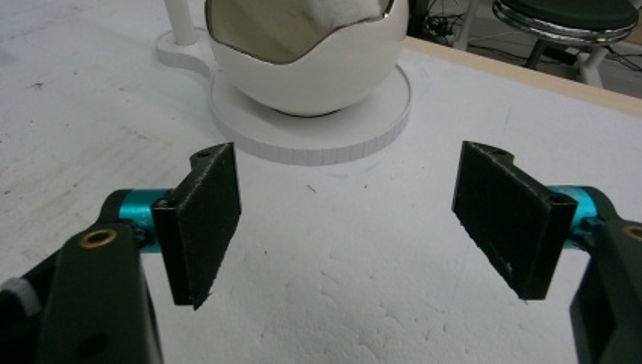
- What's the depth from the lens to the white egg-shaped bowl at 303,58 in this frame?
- It's roughly 7.0 inches from the lens.
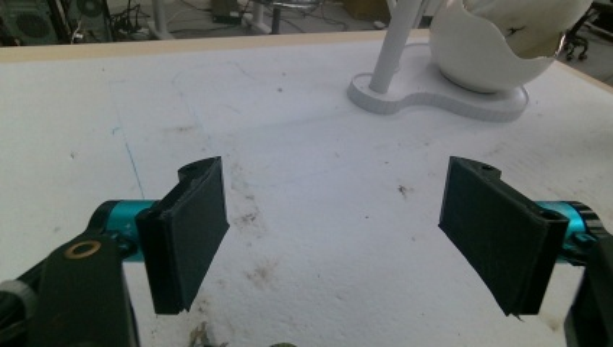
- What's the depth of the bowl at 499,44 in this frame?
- It's roughly 11.8 inches from the lens.
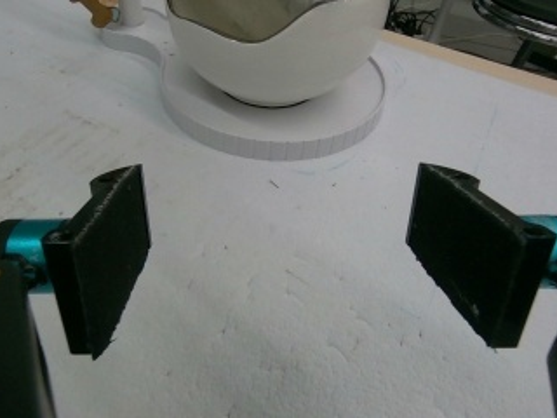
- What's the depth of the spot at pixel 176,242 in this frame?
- It's roughly 7.5 inches from the lens.
